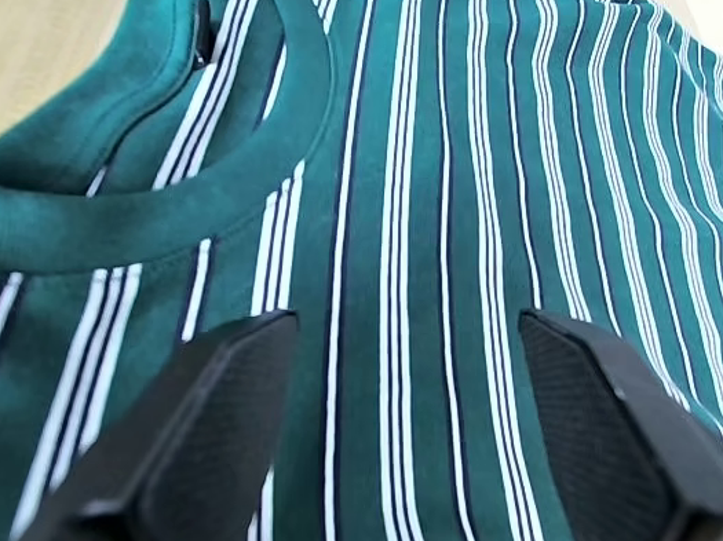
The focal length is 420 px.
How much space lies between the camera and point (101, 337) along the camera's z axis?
0.112 m

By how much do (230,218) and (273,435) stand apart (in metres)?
0.074

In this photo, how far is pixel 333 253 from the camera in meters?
0.146

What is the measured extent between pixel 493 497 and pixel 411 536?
30mm

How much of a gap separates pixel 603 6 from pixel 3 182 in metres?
0.329

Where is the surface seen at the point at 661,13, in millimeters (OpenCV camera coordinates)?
(210, -180, 294)

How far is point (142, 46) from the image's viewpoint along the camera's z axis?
0.145 meters

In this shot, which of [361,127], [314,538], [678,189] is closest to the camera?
[314,538]

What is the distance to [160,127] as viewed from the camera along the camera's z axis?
5.41 inches

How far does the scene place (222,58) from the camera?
0.510 ft

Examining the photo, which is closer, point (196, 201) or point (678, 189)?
point (196, 201)

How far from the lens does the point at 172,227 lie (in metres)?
0.126

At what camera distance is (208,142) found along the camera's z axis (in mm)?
141

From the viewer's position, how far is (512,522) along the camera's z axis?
0.127 meters

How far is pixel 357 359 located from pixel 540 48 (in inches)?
8.29

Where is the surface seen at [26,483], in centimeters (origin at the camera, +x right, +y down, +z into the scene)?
(-7.8, 4.9, 9.5)

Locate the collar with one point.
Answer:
[183, 197]

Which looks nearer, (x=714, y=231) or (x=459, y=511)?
(x=459, y=511)
